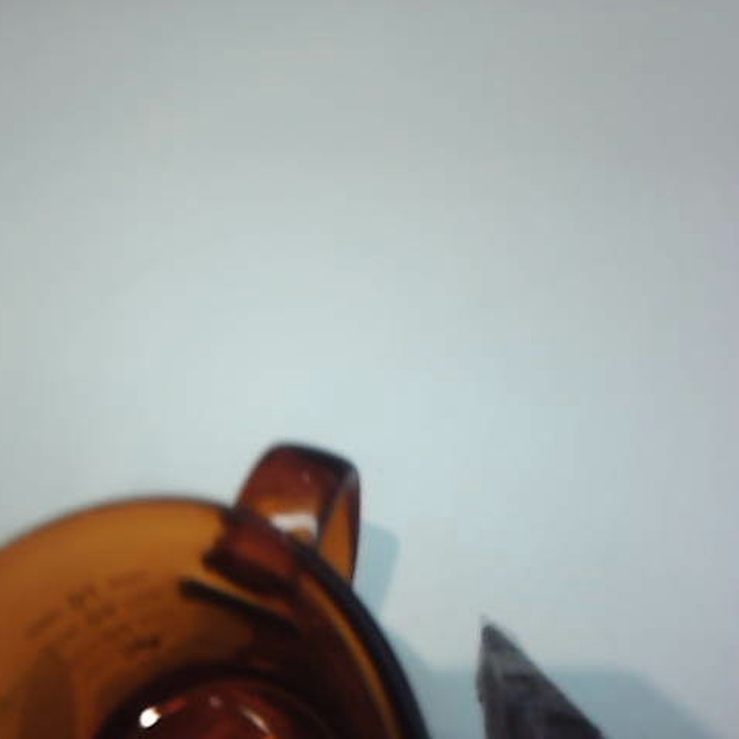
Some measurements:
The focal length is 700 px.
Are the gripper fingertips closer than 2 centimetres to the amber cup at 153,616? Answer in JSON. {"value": true}
